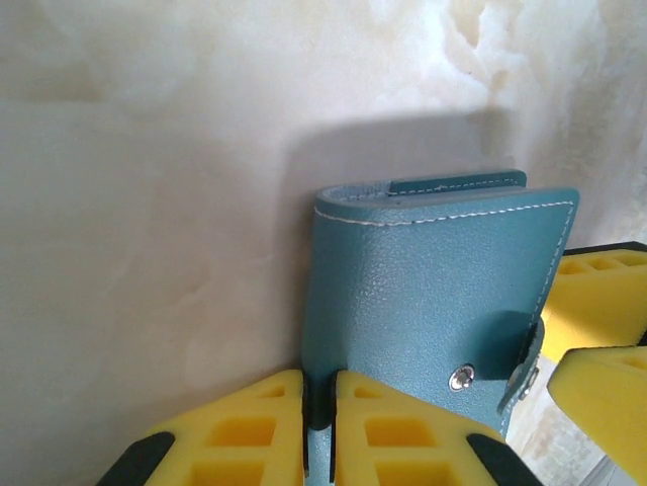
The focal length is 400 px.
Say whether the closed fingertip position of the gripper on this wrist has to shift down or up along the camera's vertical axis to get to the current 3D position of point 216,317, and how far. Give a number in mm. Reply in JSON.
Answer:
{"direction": "up", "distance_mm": 20}

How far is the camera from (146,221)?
0.207ft

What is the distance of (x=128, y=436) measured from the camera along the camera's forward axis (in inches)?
2.91

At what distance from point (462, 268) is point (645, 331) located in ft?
0.34

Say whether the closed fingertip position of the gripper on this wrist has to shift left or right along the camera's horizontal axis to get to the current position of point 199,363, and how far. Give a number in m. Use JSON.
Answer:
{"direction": "left", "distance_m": 0.024}

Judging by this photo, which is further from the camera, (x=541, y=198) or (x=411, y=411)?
(x=541, y=198)

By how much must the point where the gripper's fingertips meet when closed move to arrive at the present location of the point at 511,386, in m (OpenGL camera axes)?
(0.055, -0.006, -0.021)

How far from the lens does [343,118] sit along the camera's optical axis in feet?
0.26

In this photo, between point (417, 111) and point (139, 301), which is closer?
point (139, 301)

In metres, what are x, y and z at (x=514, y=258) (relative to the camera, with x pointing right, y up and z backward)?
(0.048, -0.003, -0.097)

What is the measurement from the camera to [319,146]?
0.259 ft

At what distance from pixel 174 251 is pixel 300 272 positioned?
0.03 meters

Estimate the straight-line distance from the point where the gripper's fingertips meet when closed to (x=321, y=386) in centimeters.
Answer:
0.5

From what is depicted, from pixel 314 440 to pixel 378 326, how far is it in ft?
0.11

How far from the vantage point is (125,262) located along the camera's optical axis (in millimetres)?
63

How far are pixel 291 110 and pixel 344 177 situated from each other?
1.9 cm

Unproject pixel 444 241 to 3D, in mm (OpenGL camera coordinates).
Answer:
(27, 1, -85)

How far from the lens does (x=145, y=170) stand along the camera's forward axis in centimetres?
6.1

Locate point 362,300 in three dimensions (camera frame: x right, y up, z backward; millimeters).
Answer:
(9, -11, -83)

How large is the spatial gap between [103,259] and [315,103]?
4.6cm

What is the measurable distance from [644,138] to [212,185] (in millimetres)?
226

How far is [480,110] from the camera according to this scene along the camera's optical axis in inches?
4.21

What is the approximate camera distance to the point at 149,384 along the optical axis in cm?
7.3

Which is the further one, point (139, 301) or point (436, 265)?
point (436, 265)

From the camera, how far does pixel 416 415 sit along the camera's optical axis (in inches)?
2.74
